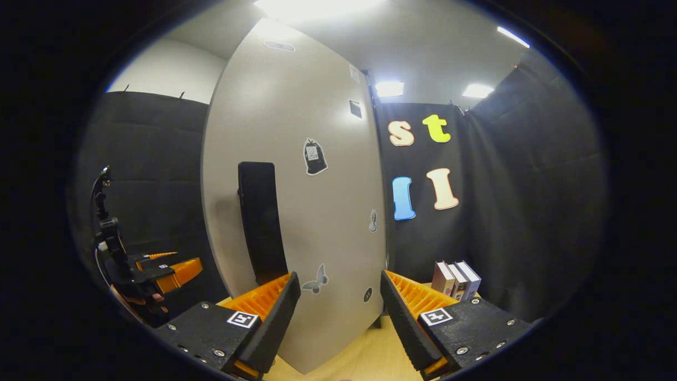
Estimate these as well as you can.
Going straight from the surface at [450, 238] to the surface at [408, 100] covers 129 cm.
The actual distance between the surface at [481, 126] and the surface at [435, 229] is close to 90 cm.
Relative to the camera, the surface at [450, 238] sits at a depth of 90 cm.
Relative to the camera, the surface at [405, 151] sits at a depth of 115 cm.
